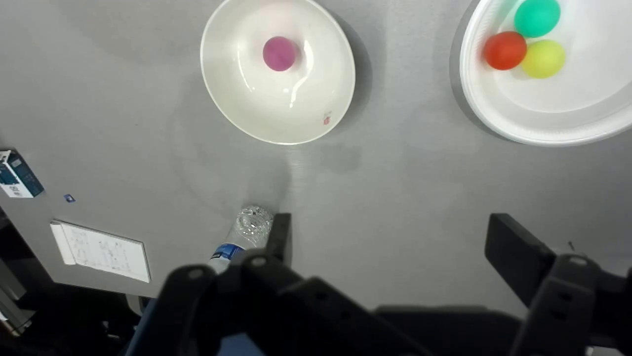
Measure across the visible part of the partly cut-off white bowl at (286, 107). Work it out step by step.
True span: about 17.7 cm
Edges: (202, 72), (355, 72)
Apparent span = 355 - 202 = 153 px
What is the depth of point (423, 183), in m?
0.526
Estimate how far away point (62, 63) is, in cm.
54.2
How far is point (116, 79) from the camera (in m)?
0.537
